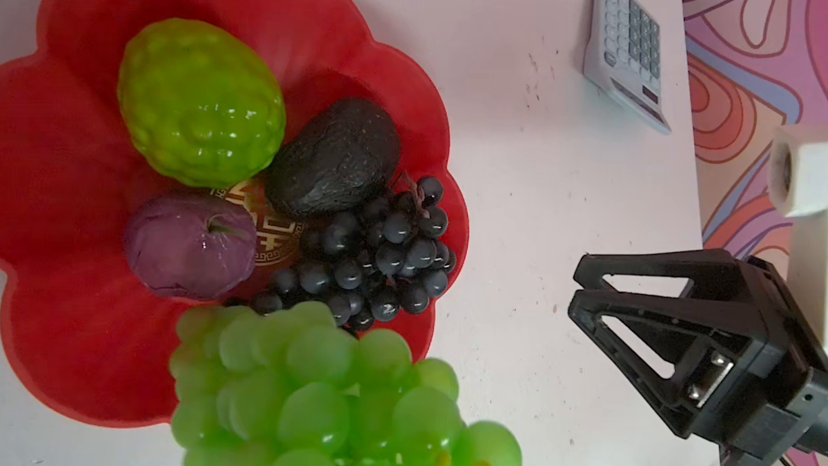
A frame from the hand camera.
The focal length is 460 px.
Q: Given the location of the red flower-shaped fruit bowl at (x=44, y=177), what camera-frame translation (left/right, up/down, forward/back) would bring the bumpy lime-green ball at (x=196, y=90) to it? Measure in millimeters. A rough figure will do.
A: 70 left, then 37 down, then 0 forward
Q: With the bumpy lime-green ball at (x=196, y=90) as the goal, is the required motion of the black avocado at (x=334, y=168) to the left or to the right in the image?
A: left
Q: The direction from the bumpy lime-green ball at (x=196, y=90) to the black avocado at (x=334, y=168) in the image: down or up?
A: down
